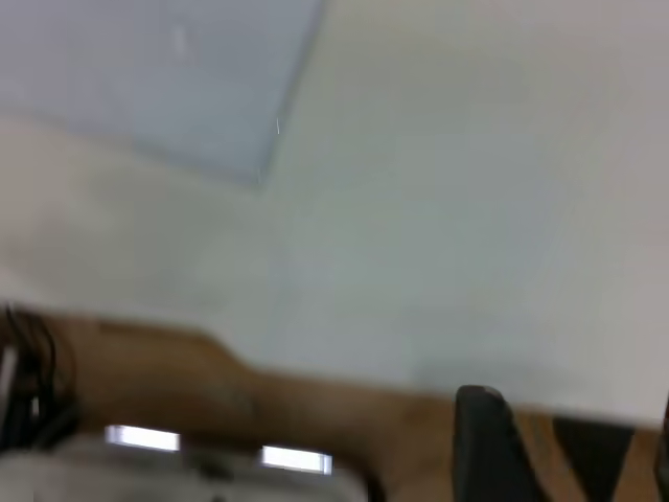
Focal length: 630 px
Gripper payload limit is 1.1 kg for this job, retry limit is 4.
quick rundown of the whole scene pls A blurry view of a large pale surface, with a flat grey-blue piece at the upper left. Along the bottom there's a brown area with dark wires on the left, two bright white rectangles, and dark gripper-like parts toward the right.
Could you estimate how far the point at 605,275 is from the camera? 499 millimetres
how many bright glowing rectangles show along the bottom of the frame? Two
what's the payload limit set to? 1.1 kg
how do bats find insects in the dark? Most insect-eating bats use echolocation, making calls and listening for the echoes.
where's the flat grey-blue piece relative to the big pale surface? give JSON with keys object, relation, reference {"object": "flat grey-blue piece", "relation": "on", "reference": "big pale surface"}
